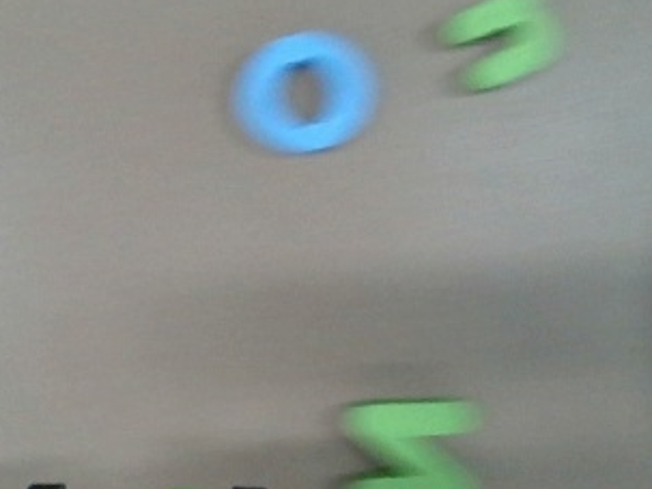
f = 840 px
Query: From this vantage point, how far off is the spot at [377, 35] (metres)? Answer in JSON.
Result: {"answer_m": 0.239}
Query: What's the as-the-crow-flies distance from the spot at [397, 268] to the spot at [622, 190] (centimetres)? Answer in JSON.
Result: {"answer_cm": 7.0}
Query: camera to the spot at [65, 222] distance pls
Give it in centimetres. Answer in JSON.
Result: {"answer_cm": 22.0}
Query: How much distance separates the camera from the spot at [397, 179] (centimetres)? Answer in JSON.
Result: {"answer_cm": 24.0}
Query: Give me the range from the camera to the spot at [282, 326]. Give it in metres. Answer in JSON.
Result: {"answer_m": 0.233}
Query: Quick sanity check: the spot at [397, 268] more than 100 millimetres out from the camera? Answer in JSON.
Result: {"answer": true}
